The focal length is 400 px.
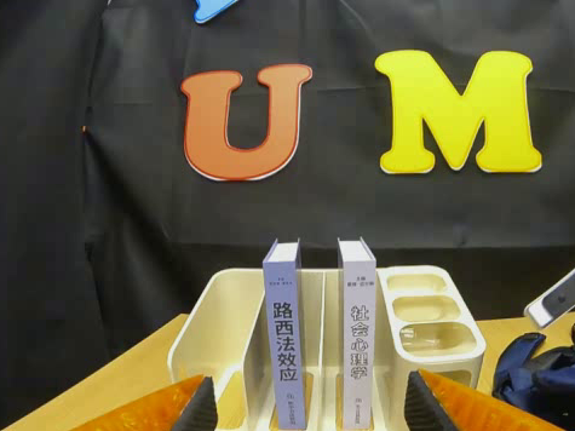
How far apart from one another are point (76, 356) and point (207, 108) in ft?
2.36

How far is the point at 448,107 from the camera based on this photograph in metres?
0.66

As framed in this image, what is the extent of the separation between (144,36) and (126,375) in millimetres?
843

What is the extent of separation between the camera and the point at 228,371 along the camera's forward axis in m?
0.48

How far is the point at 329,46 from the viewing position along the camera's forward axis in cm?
72.8

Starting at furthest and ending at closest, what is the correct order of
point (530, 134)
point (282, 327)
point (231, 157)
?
point (231, 157)
point (530, 134)
point (282, 327)

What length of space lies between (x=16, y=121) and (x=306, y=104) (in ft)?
2.10

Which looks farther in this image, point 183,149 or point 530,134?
point 183,149

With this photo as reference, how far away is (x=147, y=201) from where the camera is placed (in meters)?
0.81

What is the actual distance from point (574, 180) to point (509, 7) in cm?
44.0

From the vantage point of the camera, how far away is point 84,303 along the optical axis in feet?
2.61

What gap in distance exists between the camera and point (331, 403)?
424mm

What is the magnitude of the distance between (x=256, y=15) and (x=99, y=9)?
44.7 cm

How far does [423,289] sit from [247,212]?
0.41m

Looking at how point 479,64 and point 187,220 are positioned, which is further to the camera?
point 187,220

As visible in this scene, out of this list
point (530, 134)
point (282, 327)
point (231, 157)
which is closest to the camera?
point (282, 327)

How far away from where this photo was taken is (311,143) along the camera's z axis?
0.74 m

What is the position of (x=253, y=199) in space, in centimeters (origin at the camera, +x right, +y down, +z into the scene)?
(-6.8, -3.7, 76.5)

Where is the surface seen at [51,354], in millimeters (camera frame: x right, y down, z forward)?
(-547, 355, 705)

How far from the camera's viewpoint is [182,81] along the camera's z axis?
808mm

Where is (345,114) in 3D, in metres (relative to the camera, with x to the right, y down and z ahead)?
(0.112, -0.225, 0.721)

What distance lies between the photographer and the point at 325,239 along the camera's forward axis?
73.2 cm

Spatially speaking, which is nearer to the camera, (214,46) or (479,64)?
(479,64)
